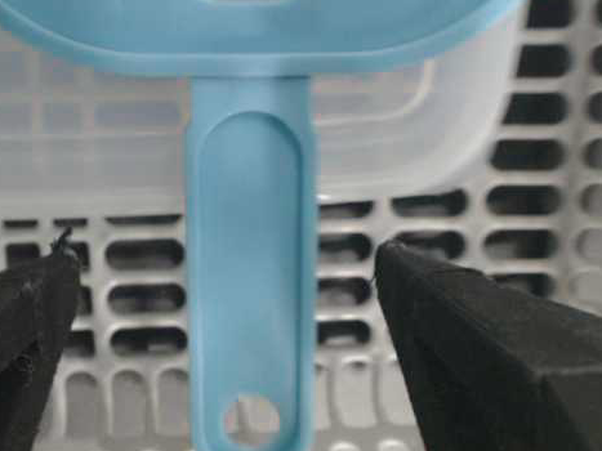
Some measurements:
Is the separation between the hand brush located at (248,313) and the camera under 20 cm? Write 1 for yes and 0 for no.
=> 1
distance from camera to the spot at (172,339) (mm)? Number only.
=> 262
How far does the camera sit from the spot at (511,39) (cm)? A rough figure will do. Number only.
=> 16
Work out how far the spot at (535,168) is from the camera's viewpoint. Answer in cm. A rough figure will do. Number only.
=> 26
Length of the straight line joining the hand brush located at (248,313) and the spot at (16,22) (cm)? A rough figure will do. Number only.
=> 7
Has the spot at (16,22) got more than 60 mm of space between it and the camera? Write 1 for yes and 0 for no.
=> 1
